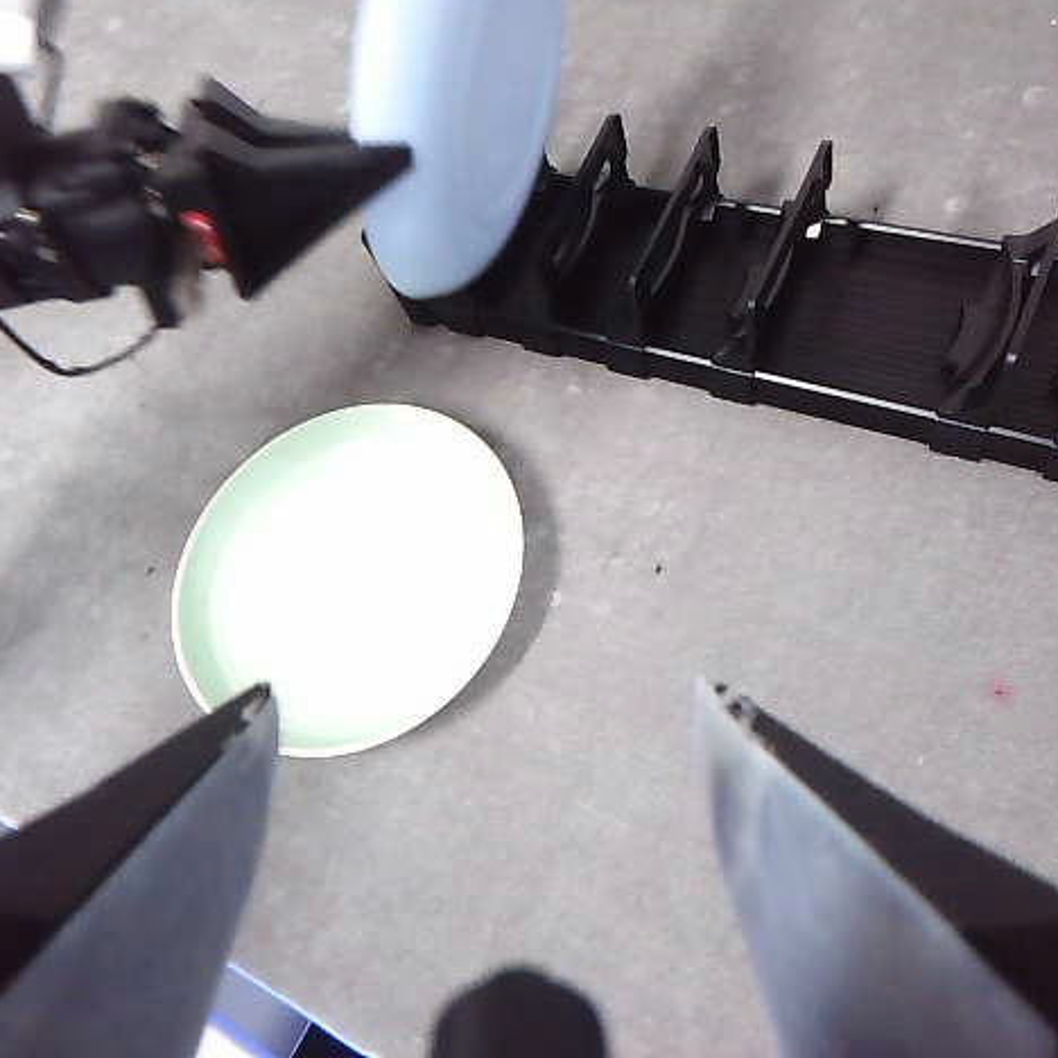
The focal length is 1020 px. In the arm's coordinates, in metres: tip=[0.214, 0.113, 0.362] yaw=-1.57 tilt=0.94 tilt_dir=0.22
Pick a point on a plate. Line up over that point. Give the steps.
Plate: pixel (349, 570)
Going straight down, the gripper lands at: (732, 1015)
Gap right in the image ~ -0.185 m
Gap up in the image ~ 0.220 m
Image right, in the arm's axes = (cos(yaw), sin(yaw)) = (cos(-1.57), sin(-1.57)) = (0.001, -1.000)
Image up, in the arm's axes = (-sin(yaw), cos(yaw)) = (1.000, 0.001)
Move = gap right * image right + gap up * image up = -0.185 * (0.001, -1.000) + 0.220 * (1.000, 0.001) = (0.220, 0.185) m
Target = tip + move = (0.214, 0.113) + (0.220, 0.185) = (0.434, 0.298) m
Length of the move = sqrt(0.220**2 + 0.185**2) = 0.287 m
Lined up before moving (within 0.02 m)? 0.287 >= 0.02, so no
